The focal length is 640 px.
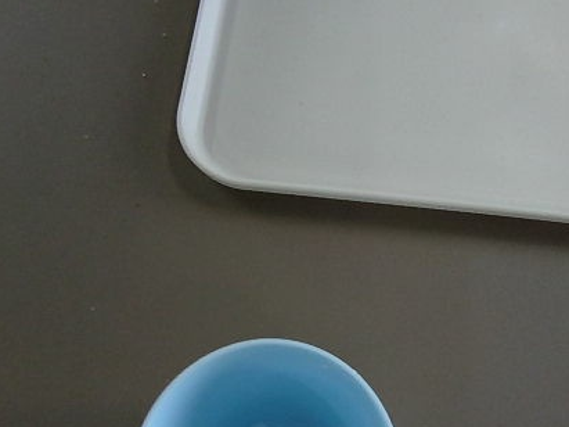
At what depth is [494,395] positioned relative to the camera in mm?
261

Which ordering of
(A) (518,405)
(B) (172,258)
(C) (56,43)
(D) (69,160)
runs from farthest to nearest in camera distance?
(C) (56,43) > (D) (69,160) > (B) (172,258) > (A) (518,405)

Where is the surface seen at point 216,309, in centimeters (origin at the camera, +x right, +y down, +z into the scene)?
(-2.9, 4.2, 28.0)

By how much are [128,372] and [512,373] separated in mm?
164

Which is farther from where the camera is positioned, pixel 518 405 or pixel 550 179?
pixel 550 179

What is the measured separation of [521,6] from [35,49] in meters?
0.249

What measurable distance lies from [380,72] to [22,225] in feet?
0.602

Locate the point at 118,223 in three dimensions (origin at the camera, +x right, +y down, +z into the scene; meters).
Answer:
(-0.075, 0.005, 0.297)

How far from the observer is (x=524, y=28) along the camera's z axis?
1.081ft

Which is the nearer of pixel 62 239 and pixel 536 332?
pixel 536 332

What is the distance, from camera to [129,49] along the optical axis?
13.08 inches

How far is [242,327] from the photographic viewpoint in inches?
10.88

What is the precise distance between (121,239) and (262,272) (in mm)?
66

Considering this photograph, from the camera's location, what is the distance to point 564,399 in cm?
25.9

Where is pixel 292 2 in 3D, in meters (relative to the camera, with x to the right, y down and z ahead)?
(0.005, -0.109, 0.339)

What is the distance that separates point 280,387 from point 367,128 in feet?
0.466

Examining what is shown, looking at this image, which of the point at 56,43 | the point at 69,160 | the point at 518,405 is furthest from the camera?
the point at 56,43

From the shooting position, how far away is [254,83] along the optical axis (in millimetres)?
322

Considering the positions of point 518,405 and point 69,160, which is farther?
point 69,160

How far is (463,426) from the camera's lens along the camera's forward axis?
25.7cm

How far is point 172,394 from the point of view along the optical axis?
185 mm

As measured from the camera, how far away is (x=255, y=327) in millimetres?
276

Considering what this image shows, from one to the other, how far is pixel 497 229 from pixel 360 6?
13.7cm
